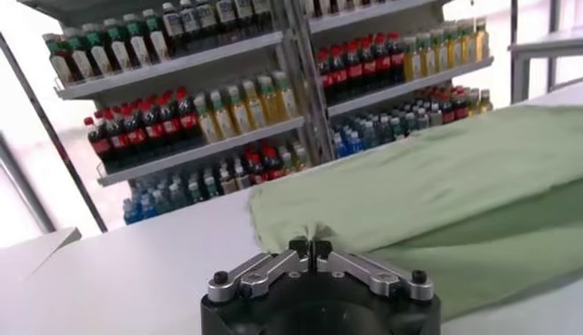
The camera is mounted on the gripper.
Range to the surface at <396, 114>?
1.543 meters.
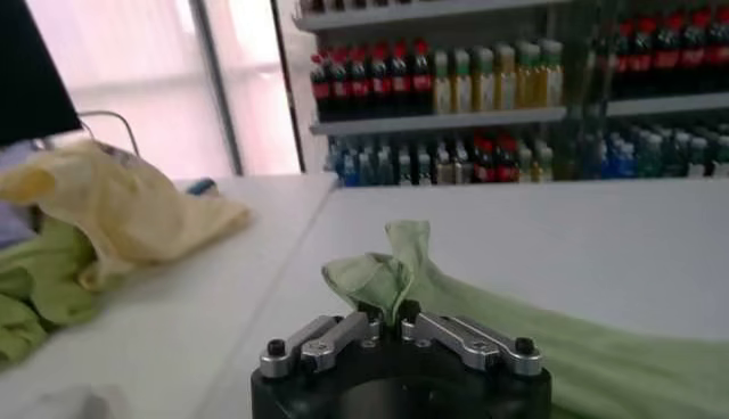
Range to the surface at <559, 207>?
0.489 meters.
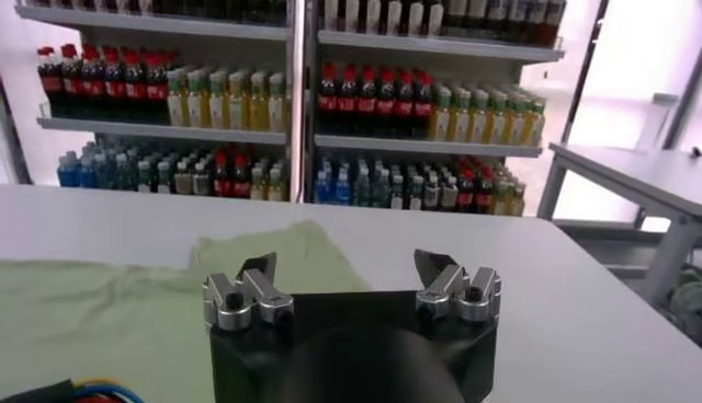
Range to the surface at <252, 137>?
1.345 meters.
